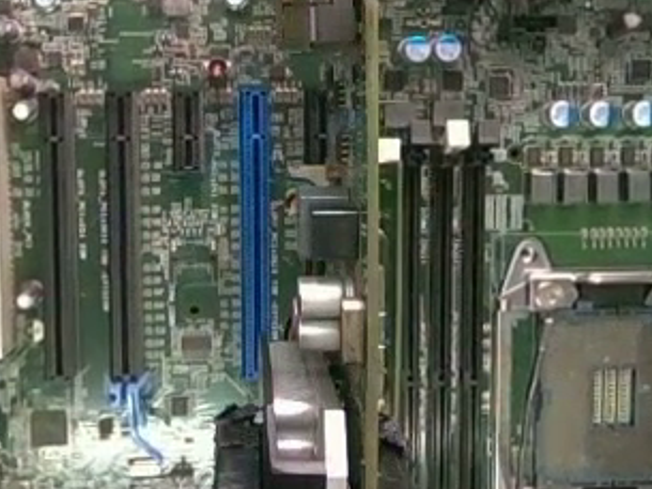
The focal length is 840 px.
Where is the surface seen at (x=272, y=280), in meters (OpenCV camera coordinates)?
(-0.017, 0.011, 0.267)

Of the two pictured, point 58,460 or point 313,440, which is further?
point 58,460

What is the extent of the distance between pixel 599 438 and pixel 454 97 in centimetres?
12.1

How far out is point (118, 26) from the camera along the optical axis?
0.25 metres

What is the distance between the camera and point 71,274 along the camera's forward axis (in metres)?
0.26

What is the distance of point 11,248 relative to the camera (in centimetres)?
25.7

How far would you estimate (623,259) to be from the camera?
0.915 feet

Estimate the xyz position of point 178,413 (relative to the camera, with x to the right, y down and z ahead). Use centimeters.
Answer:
(-4.7, 5.4, 27.0)

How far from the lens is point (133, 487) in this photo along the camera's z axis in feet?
0.89

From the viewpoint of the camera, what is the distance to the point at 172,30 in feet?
0.84

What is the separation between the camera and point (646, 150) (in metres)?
0.28

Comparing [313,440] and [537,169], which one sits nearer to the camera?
[313,440]

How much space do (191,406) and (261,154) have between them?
0.276 ft

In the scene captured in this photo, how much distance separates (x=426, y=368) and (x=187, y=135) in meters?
0.11

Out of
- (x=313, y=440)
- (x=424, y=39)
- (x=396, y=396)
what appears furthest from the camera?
(x=396, y=396)

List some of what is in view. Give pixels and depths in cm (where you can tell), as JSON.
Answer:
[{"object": "gpu", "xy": [362, 306]}, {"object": "green motherboard", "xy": [184, 242], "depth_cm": 26.4}]

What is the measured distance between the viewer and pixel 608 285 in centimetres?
27.8

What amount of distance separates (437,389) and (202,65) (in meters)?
0.13
